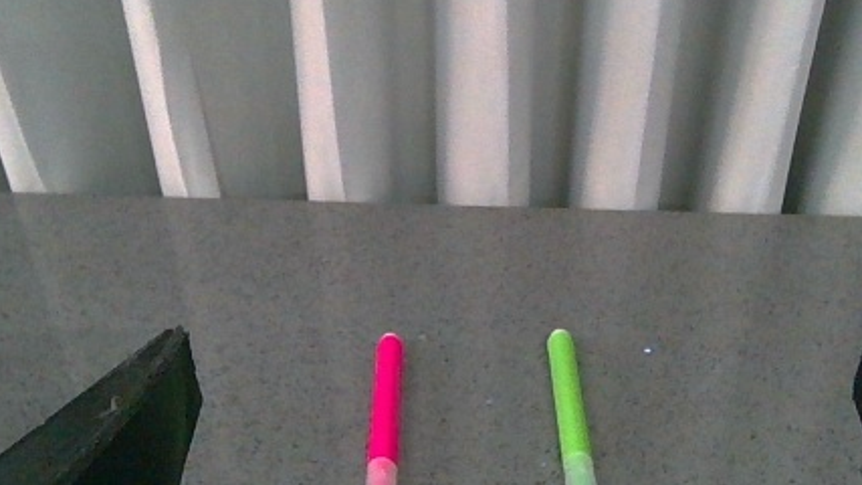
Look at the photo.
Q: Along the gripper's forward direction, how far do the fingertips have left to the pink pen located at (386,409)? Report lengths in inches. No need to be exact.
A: 10 in.
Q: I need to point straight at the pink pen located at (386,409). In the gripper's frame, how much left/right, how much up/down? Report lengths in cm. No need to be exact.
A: 4 cm to the left / 26 cm down.
